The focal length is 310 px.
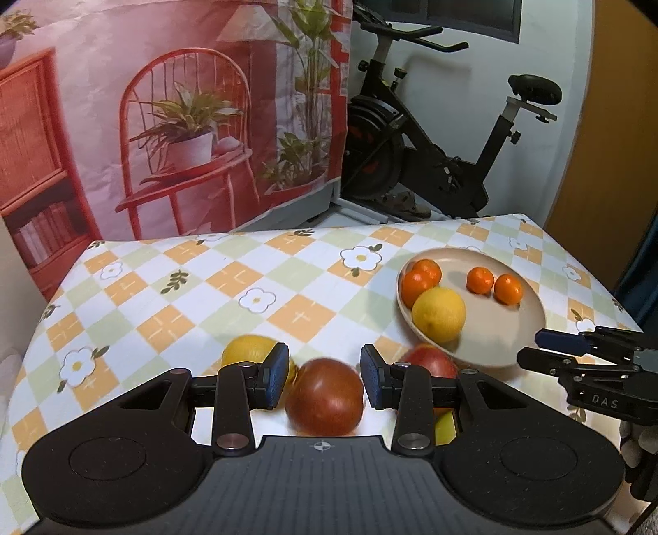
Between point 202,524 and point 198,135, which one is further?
point 198,135

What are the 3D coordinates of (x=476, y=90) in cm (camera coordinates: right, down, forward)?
(69.5, -84.9, 108.0)

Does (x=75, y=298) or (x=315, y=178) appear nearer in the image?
(x=75, y=298)

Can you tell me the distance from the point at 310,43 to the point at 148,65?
0.59 m

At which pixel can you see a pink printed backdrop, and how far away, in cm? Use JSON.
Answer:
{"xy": [173, 111], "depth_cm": 62.7}

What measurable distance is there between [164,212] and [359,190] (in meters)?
0.97

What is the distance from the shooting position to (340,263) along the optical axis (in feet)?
1.38

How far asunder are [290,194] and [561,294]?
0.99 meters

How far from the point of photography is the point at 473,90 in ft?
3.58

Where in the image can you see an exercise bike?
(432, 157)

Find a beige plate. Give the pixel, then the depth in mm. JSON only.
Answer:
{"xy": [531, 313], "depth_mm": 326}

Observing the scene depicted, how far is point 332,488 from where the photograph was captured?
0.154ft

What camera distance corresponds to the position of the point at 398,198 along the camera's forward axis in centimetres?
148.6

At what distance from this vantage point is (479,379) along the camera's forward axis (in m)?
0.09

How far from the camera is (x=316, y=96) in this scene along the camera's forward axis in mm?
1004

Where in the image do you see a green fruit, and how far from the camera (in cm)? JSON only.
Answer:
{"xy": [445, 428], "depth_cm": 20.2}

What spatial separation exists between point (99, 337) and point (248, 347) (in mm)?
216

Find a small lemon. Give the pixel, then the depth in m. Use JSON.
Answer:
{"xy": [251, 350], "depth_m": 0.242}

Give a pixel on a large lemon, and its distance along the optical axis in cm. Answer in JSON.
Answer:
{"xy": [438, 315], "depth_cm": 27.9}

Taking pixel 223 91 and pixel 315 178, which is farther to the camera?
pixel 315 178

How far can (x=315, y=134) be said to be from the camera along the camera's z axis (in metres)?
1.10

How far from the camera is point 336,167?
1311mm

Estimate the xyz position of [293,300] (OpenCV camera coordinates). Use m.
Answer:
(-0.034, 0.027, 0.361)
